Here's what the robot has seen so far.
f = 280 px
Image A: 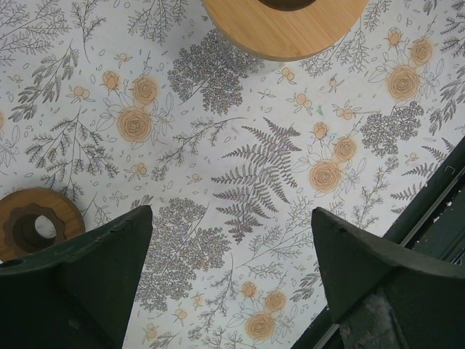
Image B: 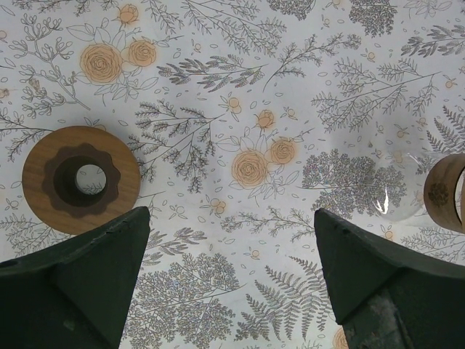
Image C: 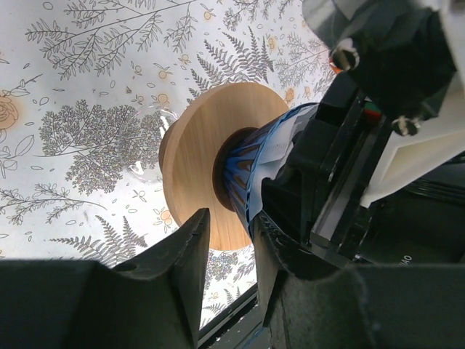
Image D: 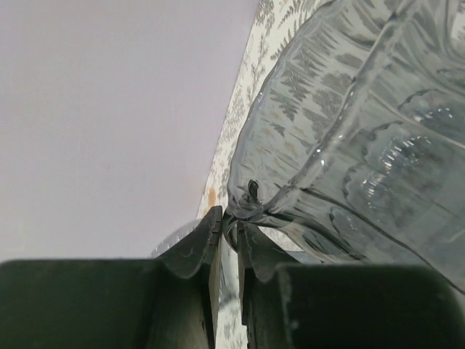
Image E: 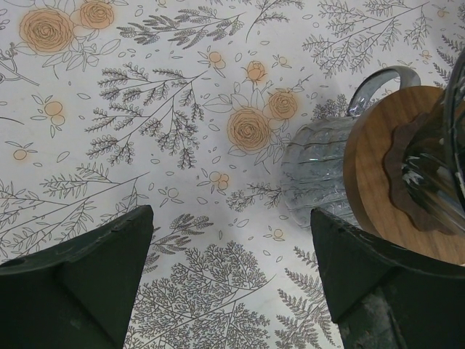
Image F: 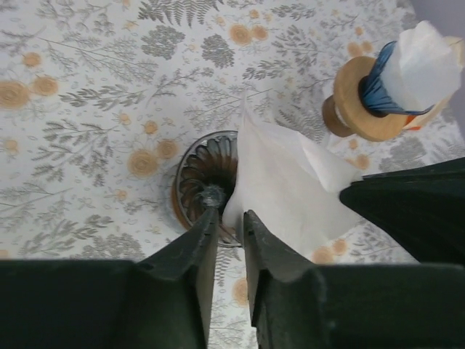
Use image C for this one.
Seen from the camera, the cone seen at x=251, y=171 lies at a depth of 14 centimeters.
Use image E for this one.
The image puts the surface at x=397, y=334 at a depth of 7 centimeters.
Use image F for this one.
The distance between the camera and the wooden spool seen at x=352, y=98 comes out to 36 centimeters.
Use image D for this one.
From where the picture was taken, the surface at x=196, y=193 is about 44 centimeters away.
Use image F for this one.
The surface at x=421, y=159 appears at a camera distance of 61 centimeters.
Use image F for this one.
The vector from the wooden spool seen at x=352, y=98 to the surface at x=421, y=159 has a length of 36 centimeters.
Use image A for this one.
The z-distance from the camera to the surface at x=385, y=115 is 35 centimeters.
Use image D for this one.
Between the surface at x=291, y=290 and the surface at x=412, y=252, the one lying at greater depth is the surface at x=412, y=252.
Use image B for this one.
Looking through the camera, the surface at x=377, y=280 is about 8 centimeters away.
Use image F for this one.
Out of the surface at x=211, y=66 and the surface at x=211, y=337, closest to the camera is the surface at x=211, y=337.
